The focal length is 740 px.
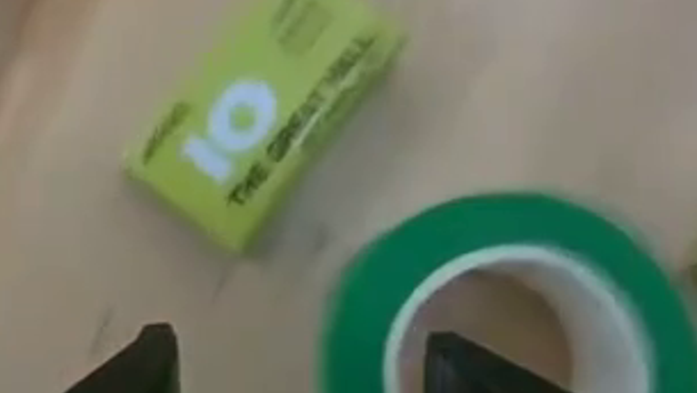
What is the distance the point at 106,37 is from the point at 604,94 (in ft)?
0.354

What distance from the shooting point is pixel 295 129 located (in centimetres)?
14.3

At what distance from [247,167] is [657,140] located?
8.7cm

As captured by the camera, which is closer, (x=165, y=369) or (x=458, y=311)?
(x=165, y=369)

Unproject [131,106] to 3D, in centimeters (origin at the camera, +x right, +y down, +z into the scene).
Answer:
(-4.7, -2.0, 15.6)

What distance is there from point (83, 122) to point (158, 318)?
0.149 feet

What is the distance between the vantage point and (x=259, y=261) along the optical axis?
0.152 metres

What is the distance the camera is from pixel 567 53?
168mm

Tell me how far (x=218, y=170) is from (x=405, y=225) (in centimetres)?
3.9

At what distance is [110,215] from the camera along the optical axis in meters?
0.151

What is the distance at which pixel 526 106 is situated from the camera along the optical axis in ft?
0.541

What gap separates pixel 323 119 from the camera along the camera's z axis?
14.4cm

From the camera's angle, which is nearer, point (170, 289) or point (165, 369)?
point (165, 369)

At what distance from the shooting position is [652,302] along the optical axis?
15.4 centimetres

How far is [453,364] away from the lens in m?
0.096

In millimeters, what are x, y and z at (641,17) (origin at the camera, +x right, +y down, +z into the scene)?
(62, -38, 172)

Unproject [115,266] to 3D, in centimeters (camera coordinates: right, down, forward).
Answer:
(-4.9, 1.5, 14.9)

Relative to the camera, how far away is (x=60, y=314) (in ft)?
0.481

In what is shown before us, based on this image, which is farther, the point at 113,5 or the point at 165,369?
the point at 113,5

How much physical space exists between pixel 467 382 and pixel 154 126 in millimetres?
79

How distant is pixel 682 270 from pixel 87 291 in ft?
0.404
